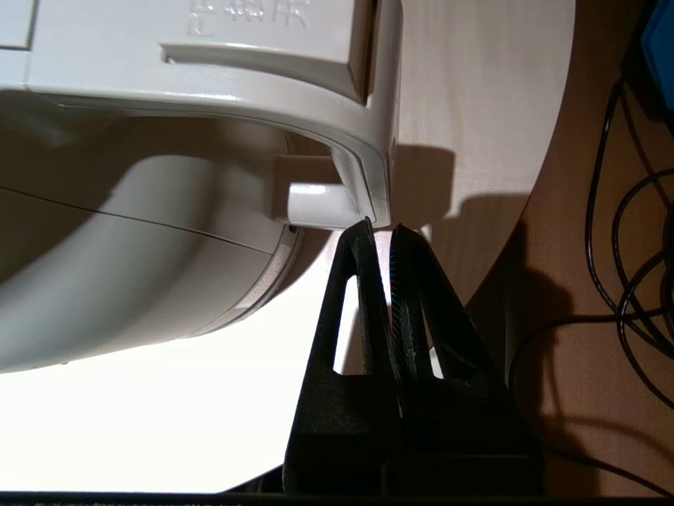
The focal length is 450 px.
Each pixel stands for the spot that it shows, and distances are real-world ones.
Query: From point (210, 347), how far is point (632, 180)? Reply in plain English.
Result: The distance is about 48.6 centimeters.
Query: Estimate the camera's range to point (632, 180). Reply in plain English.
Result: Point (632, 180) sits about 49.1 centimeters away.
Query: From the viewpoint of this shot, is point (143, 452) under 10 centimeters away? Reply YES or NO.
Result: NO
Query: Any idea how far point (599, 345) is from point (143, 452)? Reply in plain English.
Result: My estimate is 46.1 centimeters.
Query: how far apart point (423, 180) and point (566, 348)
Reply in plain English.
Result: The distance is about 35.8 centimeters.
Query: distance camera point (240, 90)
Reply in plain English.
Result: Roughly 6.3 centimeters.
